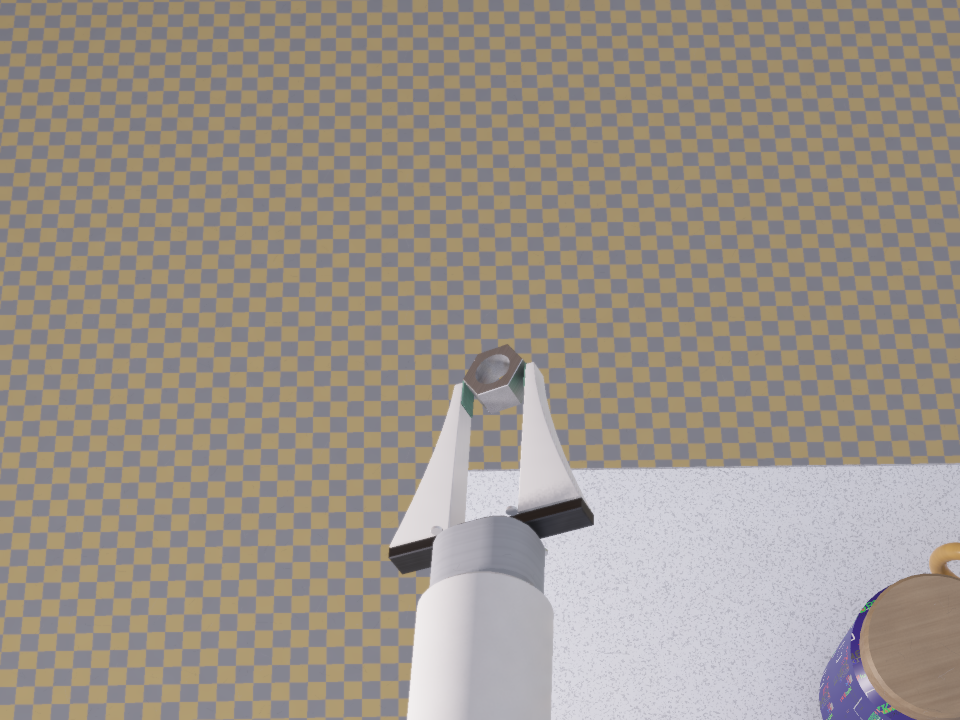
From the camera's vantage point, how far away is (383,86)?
2123 mm

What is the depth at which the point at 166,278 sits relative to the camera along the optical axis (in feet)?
6.60

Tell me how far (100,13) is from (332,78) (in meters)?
0.28

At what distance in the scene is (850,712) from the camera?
3.300 ft

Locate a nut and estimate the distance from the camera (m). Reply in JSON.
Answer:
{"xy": [492, 370], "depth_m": 0.841}

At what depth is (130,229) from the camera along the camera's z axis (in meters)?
2.04

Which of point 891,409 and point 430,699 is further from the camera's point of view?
point 891,409

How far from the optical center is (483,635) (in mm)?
707

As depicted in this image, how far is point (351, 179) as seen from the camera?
6.787ft

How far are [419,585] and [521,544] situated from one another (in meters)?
1.13

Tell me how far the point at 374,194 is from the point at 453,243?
10.7cm

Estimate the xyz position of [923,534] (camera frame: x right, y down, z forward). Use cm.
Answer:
(26.4, 10.4, 111.5)

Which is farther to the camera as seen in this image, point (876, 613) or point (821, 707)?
point (821, 707)

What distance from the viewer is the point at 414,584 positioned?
1.87m

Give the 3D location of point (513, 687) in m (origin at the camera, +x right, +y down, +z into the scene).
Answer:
(0.012, 0.122, 0.695)

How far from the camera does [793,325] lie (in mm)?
1998

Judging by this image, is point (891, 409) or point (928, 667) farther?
point (891, 409)

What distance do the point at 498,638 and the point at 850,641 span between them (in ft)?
1.11
